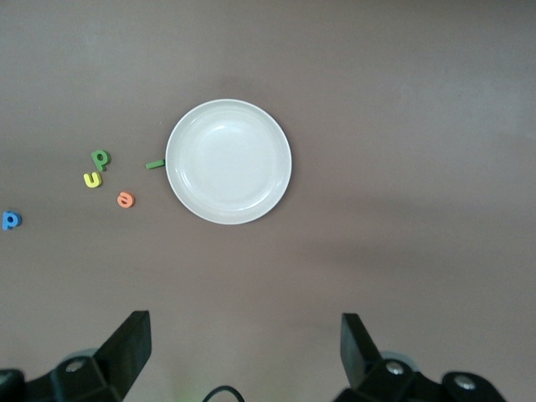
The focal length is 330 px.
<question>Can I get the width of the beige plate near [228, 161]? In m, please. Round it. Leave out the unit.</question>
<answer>0.20</answer>
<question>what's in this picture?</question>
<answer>a round white dish and some small colourful letter-shaped pieces sit on a plain greyish surface, with black gripper parts along the bottom edge.</answer>
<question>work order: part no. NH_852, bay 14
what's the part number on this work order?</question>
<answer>the part number is NH_852.</answer>
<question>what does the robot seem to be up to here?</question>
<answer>it looks like it's getting ready to handle the small coloured letters or the dish near them.</answer>
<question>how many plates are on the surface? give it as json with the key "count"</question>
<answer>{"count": 1}</answer>
